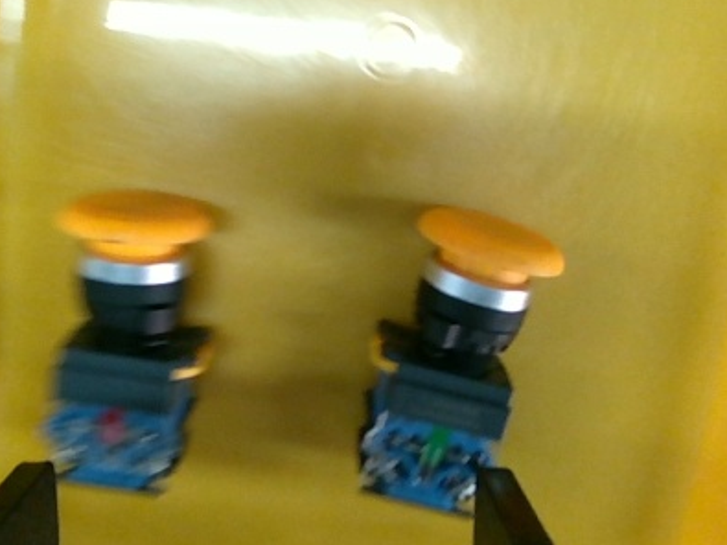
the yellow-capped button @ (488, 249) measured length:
38 mm
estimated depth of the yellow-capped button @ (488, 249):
182 mm
